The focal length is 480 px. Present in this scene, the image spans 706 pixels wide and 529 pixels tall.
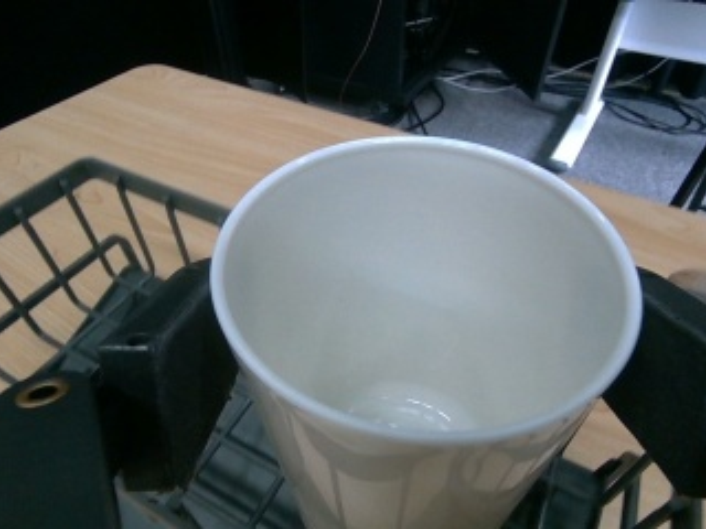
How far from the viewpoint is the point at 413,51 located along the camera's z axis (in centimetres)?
158.9

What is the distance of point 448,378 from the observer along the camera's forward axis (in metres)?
0.143

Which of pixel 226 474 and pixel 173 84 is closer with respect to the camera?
pixel 226 474

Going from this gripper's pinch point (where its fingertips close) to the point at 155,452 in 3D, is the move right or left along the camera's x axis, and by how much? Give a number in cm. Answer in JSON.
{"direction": "left", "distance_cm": 4.0}

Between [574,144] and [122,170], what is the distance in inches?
57.62

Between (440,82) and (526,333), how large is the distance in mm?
1807

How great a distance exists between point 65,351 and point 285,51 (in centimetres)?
126.3

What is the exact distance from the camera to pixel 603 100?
5.463ft

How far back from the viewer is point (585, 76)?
5.738 feet

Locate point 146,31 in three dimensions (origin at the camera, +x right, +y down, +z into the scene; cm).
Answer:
(-48.0, -54.3, 111.9)

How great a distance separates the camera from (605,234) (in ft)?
0.262

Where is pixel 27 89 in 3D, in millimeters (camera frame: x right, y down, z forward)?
(-634, -342, 939)

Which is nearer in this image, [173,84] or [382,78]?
[173,84]

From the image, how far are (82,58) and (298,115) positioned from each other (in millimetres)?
828

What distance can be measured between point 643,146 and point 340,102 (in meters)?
0.940

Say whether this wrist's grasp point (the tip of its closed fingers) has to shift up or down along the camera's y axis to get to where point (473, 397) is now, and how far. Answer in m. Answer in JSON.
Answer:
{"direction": "down", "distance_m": 0.032}

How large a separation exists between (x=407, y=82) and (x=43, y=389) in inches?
60.06

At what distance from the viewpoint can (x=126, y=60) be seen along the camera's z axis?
1.102 meters

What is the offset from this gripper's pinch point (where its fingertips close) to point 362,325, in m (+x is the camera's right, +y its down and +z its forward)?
(-0.008, 0.010, 0.022)

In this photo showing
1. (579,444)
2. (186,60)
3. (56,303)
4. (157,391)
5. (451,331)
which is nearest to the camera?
(157,391)

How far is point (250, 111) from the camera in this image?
0.444 metres

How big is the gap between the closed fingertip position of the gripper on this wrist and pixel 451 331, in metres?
0.029

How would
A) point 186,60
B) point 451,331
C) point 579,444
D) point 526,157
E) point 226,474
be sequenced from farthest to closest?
point 526,157, point 186,60, point 579,444, point 226,474, point 451,331

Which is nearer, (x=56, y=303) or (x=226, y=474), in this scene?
(x=226, y=474)

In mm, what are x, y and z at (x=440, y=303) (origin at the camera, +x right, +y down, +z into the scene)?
(23, 10, 128)

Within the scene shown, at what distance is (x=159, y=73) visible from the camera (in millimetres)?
504

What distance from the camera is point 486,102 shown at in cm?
164.6
